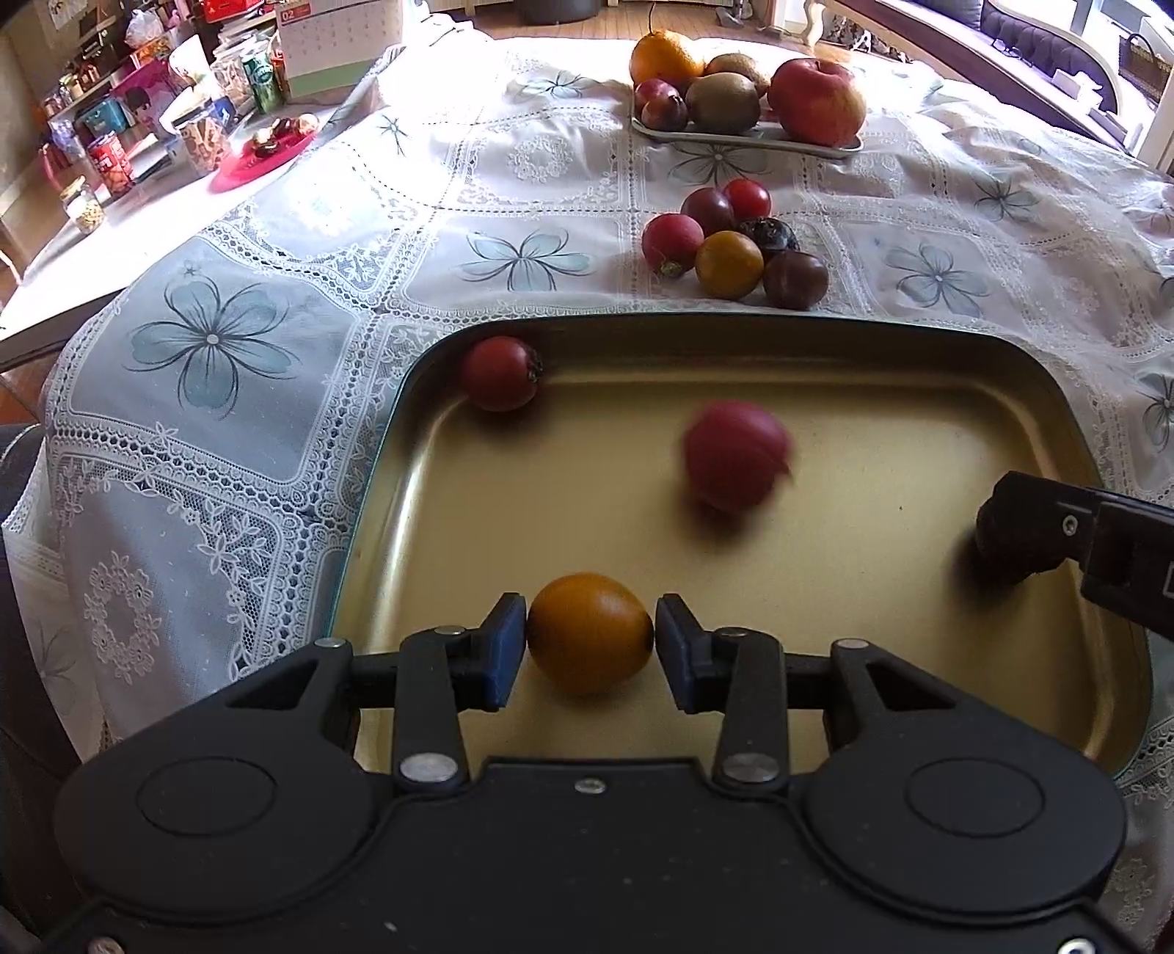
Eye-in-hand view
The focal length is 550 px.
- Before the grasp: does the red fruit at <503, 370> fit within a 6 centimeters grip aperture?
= Yes
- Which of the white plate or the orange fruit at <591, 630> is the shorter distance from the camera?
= orange fruit
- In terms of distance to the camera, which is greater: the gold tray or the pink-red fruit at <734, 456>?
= gold tray
